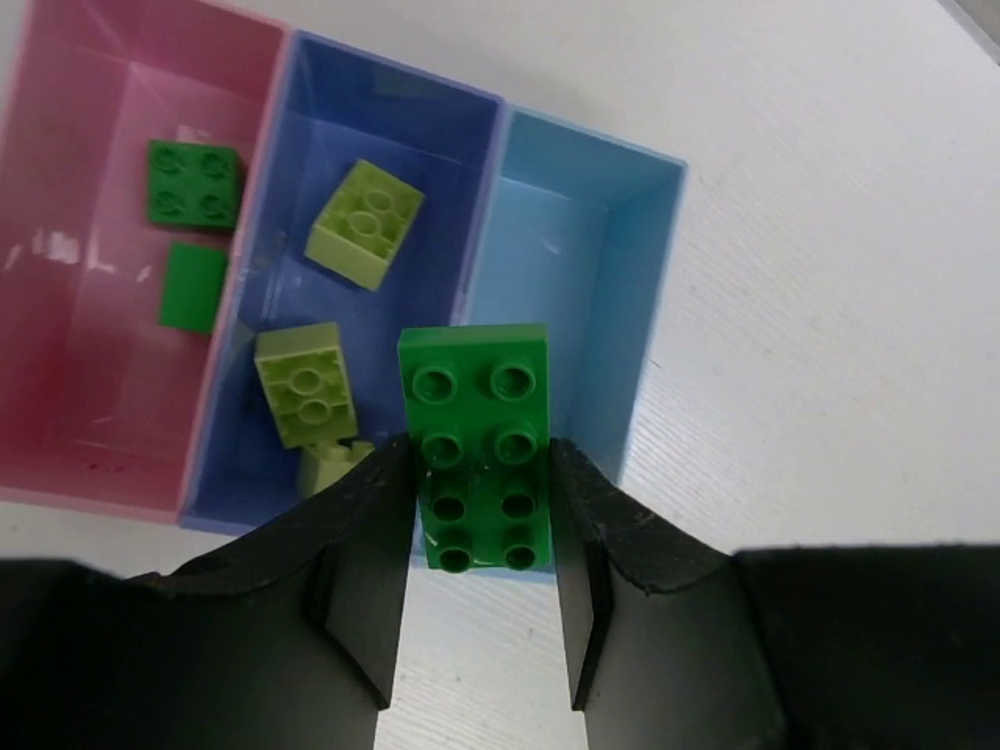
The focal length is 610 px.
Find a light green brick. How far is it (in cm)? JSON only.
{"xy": [360, 233], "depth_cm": 24.3}
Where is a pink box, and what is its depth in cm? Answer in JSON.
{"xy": [102, 386], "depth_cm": 24.8}
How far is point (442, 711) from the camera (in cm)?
28.9
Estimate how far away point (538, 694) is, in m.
0.301
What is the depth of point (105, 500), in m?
0.187
